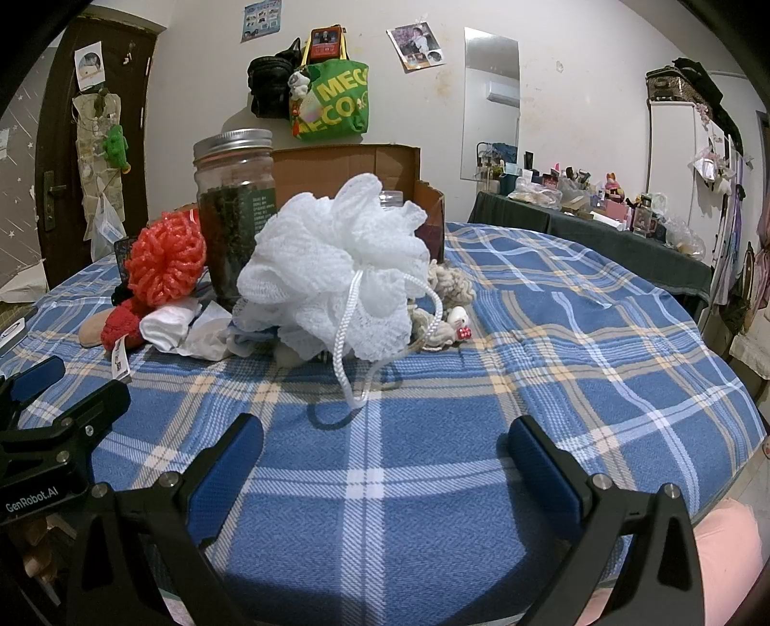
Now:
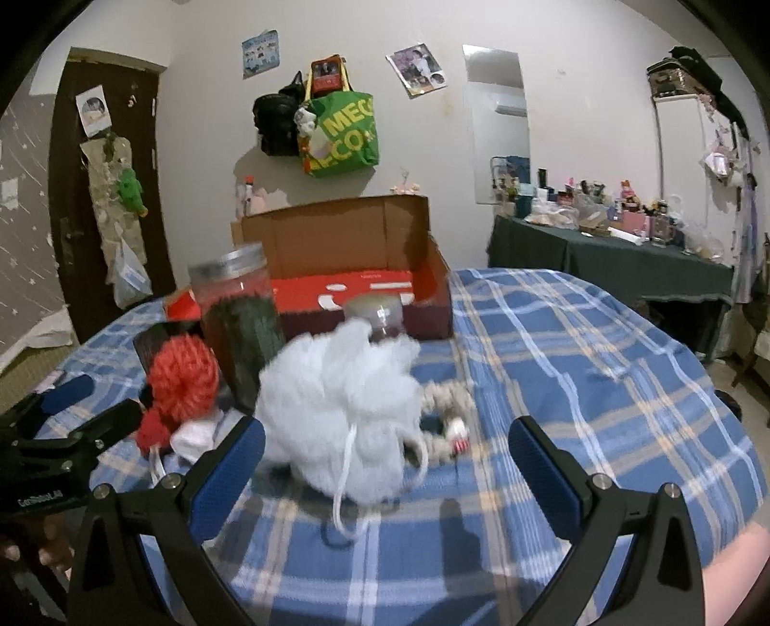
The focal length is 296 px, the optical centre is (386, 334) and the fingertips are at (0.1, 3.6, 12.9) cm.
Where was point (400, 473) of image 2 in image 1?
[407, 332]
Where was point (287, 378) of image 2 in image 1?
[294, 212]
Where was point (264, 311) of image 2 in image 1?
[263, 193]
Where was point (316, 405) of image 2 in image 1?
[324, 236]
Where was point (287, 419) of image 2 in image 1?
[289, 249]
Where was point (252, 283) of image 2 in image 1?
[255, 164]
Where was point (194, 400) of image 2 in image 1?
[175, 276]
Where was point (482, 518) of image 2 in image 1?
[497, 400]
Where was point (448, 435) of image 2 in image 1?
[450, 320]
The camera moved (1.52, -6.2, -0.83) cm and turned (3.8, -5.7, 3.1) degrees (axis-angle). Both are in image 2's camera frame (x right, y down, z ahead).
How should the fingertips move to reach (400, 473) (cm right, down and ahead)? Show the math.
Match in image 1: (407, 332)
Lens distortion: too large to triangulate
Estimated depth ≈ 13.4 cm
Right of the camera ≈ 0.7 cm
Down from the camera ≈ 6.8 cm
From the fingertips = (right, down, depth) − fingertips = (0.7, 6.8, 13.4) − (0.1, 3.6, 12.9) = (0.6, 3.2, 0.5) cm
Between the fingers? no
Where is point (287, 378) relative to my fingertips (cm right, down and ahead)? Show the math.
Match in image 1: (294, 212)
Lens distortion: too large to triangulate
Estimated depth ≈ 13.0 cm
Right of the camera ≈ -4.5 cm
Down from the camera ≈ 2.0 cm
From the fingertips = (right, down, depth) − fingertips = (-4.5, 2.0, 13.0) − (0.1, 3.6, 12.9) = (-4.6, -1.6, 0.1) cm
Between the fingers? maybe
